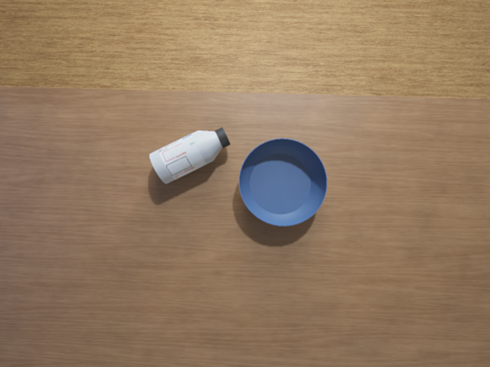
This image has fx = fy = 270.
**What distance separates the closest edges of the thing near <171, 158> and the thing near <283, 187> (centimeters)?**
3.3

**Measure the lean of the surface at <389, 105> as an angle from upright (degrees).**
90

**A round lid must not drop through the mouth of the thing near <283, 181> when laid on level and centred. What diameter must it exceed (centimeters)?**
12.9

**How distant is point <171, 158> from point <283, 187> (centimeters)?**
17.9

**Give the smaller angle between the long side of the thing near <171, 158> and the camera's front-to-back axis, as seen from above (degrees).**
63

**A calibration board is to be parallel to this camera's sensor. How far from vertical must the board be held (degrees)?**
84

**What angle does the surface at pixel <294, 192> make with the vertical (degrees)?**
90

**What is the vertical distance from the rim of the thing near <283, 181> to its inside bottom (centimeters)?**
3.3

